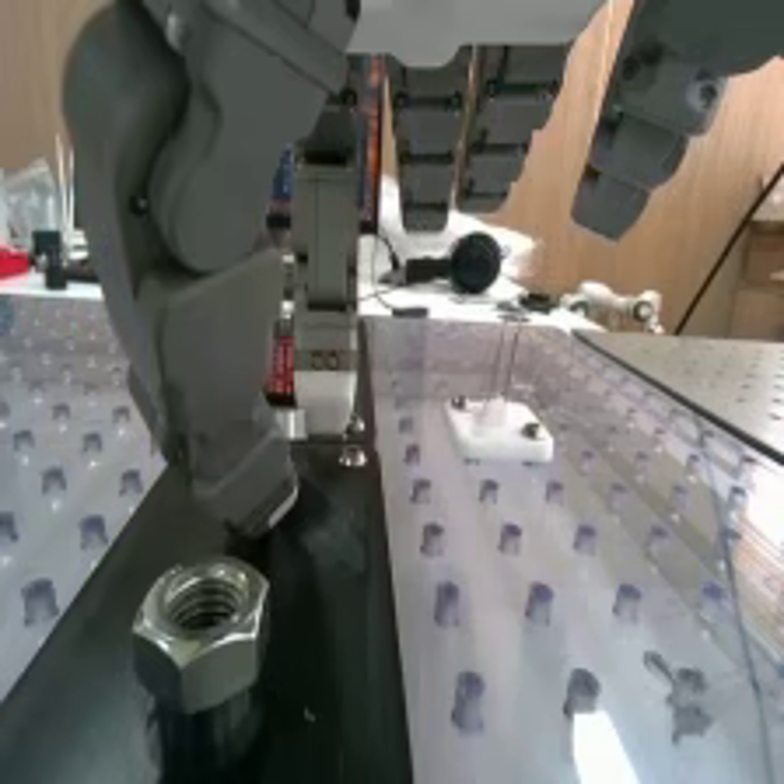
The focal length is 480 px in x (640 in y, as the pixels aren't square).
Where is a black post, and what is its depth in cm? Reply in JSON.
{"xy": [211, 743], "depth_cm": 7.5}
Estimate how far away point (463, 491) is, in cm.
16.7
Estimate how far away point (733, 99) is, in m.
2.495
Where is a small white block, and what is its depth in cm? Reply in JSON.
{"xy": [498, 432], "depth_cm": 19.5}
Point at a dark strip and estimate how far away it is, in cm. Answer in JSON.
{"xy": [323, 614], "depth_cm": 10.2}
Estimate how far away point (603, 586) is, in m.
0.129
